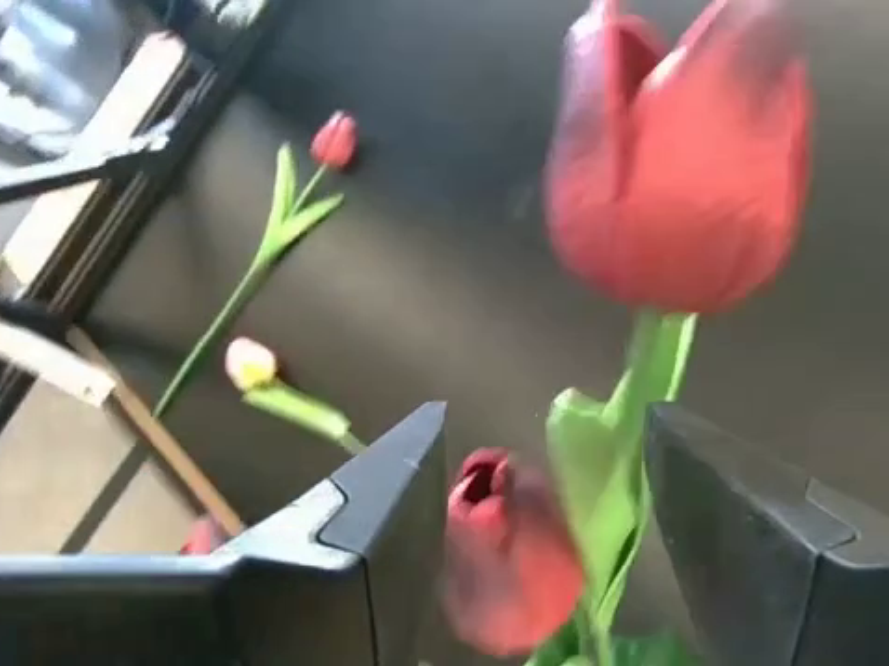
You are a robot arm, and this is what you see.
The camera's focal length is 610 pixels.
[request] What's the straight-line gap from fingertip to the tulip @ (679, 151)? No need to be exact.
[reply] 0.05 m
